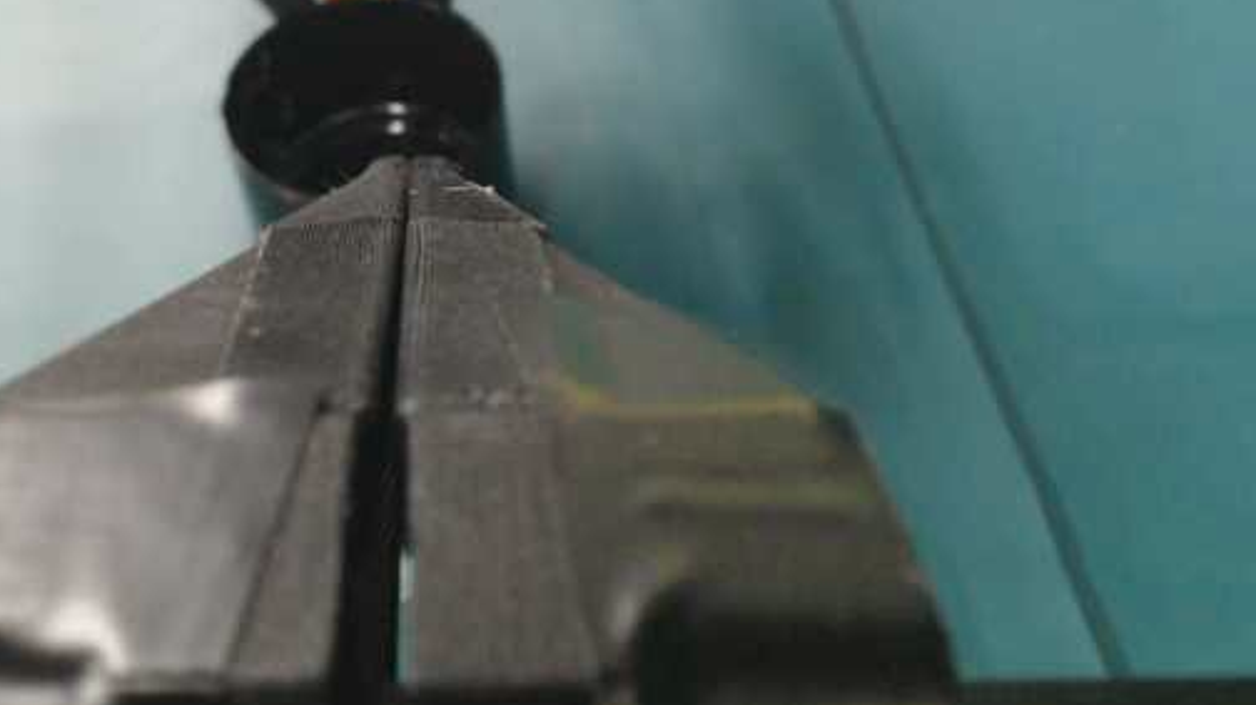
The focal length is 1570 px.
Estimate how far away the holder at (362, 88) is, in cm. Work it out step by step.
Actual size ≈ 7.2 cm
Edge pixels: (222, 101), (501, 86)
Apparent size = sqrt((501 - 222)^2 + (101 - 86)^2) = 279 px
Depth = focal length * actual size / apparent size = 1570 * 7.2 / 279 = 40.5 cm
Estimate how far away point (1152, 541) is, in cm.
36.5
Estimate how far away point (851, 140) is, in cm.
45.6
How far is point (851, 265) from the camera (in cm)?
42.7
